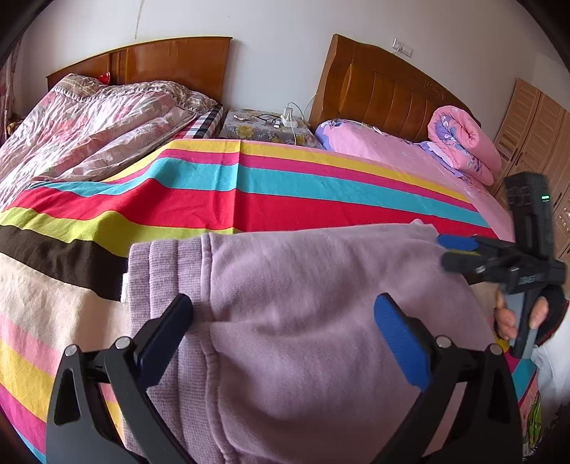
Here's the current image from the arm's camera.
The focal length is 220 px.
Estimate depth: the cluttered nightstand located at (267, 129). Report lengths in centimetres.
roughly 104.1 centimetres
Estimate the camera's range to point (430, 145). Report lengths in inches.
roughly 49.1 inches
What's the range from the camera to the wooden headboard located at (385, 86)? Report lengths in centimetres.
roughly 110.8 centimetres
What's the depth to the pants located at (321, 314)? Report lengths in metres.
roughly 0.105 metres
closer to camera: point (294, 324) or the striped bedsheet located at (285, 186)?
point (294, 324)
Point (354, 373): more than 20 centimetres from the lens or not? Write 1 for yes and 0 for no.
0
